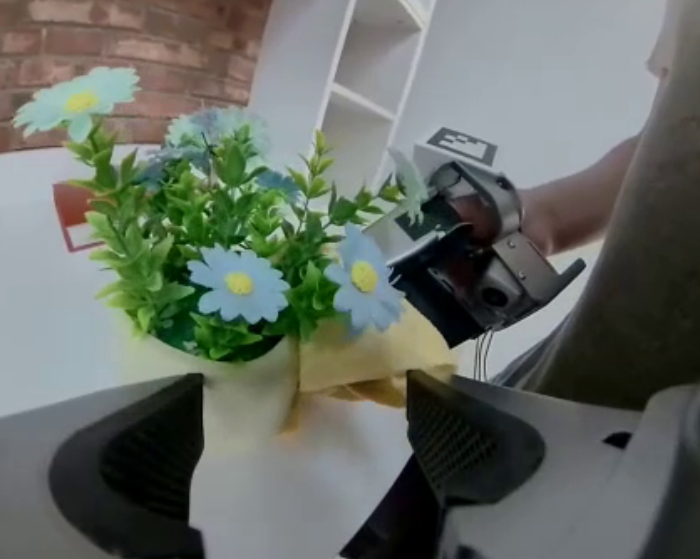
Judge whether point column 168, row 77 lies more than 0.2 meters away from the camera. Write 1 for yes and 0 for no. 1
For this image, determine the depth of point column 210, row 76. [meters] Somewhere near 0.418 meters.
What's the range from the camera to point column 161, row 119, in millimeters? It's roughly 393 millimeters from the lens.
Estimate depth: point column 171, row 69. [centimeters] The depth is 34.4 centimeters.
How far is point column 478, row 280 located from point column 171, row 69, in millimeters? About 658 millimeters apart.
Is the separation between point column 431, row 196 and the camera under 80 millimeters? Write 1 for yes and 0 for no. 0
